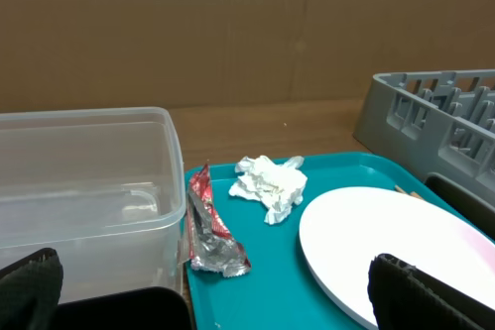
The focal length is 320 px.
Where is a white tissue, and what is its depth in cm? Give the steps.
Location: (270, 184)
Endpoints: (230, 189), (303, 191)
Size in the image = √((303 - 230)² + (191 - 189)²) = 73 px
Real size ≈ 8.3 cm
Distance = focal length · real size / size in the image = 320 · 8.3 / 73 = 36.4 cm
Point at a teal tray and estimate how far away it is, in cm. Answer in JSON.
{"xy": [274, 298], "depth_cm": 27.1}
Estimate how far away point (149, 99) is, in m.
0.599
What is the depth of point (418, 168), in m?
0.419
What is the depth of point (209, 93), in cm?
61.8
